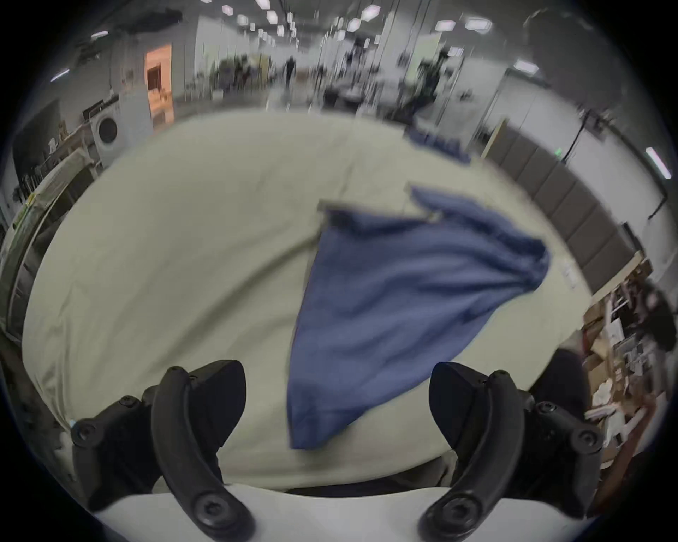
- Looking at this photo, what's the depth of pixel [417, 203]? No need to be exact.
- Around 338 mm
- Looking at this photo, what's the depth of pixel [334, 400]? No need to be exact.
- Around 133 mm
- Looking at this photo, what's the depth of pixel [275, 262]? No need to be exact.
- Around 201 mm
- Looking at this photo, what's the depth of pixel [358, 285]? No need to be exact.
- Around 193 mm
- Looking at this photo, what's the depth of pixel [331, 219]? No need to be exact.
- Around 234 mm
- Looking at this photo, what's the depth of pixel [332, 396]? No need to be exact.
- Around 134 mm
- Tell me the distance from the viewpoint to pixel [468, 179]. No need to be exact.
- Around 541 mm
